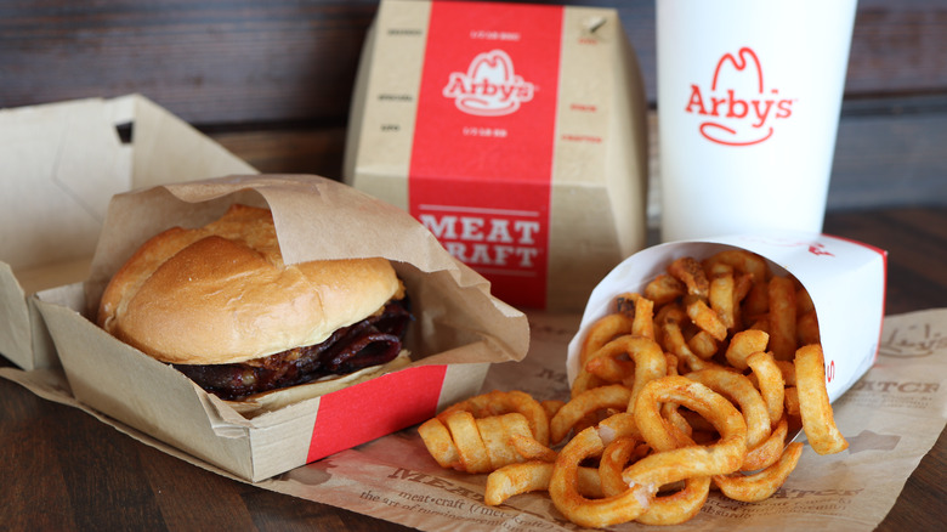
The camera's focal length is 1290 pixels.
From the bottom bun located at column 313, row 389 to the arby's sandwich located at column 253, row 309 it is 36 mm.
The distance between the lens and the bottom bun located at column 313, row 389 is 458 mm.
The vector from the red and white packaging located at column 793, row 254 to the spot at column 302, row 330 has a length of 184 mm.
From where the picture was taken, the red and white packaging located at column 793, row 254 is about 484 mm away.
The estimated depth of the spot at column 173, row 152 from the camera is 608 mm.
When the arby's sandwich located at column 253, row 309 and the spot at column 590, row 97 are compared by distance to the camera, the closer is the arby's sandwich located at column 253, row 309.
The distance between the lens and the spot at column 302, row 330 is 453 mm.
In this image, the depth of the spot at column 455, row 61 is roughly 576 mm.
